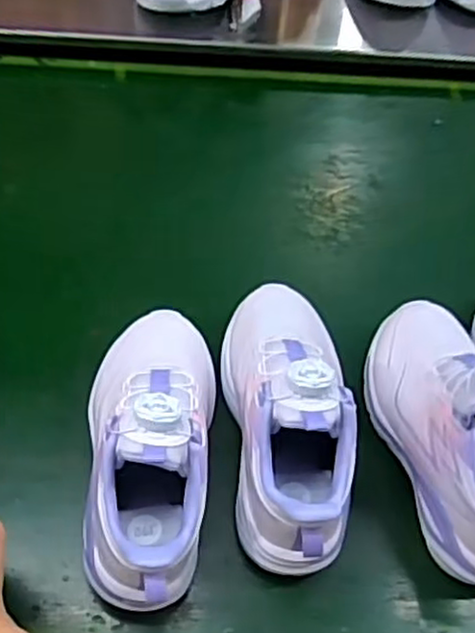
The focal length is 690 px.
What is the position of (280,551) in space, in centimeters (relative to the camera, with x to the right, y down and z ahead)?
(2.9, 15.4, 43.7)

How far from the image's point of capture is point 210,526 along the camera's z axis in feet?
1.564

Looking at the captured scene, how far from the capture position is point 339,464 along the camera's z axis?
437 millimetres

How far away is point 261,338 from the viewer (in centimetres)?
50.1

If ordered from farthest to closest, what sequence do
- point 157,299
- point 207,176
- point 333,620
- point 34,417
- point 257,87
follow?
point 257,87 → point 207,176 → point 157,299 → point 34,417 → point 333,620

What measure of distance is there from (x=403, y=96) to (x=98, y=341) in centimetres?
41.9

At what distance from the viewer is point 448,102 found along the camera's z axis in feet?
2.568

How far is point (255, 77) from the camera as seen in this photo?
0.763 m

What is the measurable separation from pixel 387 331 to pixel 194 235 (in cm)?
19.0

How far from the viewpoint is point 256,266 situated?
25.00 inches

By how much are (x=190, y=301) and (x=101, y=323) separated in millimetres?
77

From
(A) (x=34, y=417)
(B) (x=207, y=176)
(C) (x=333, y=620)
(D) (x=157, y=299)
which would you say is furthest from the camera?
(B) (x=207, y=176)

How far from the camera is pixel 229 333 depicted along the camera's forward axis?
548 millimetres

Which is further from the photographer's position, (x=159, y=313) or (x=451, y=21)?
(x=451, y=21)

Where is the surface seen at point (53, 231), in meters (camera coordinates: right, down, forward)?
(-0.156, -0.067, 0.605)

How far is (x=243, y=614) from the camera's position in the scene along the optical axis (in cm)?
44.5

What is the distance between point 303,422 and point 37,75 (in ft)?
1.543

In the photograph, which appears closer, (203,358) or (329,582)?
(329,582)

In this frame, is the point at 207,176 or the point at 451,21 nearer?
the point at 207,176

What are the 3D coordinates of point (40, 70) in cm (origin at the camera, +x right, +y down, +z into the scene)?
(-18.8, -22.4, 71.5)

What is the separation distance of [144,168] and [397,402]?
1.039 feet

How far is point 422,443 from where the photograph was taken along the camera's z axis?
1.589ft

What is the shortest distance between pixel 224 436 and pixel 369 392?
117mm
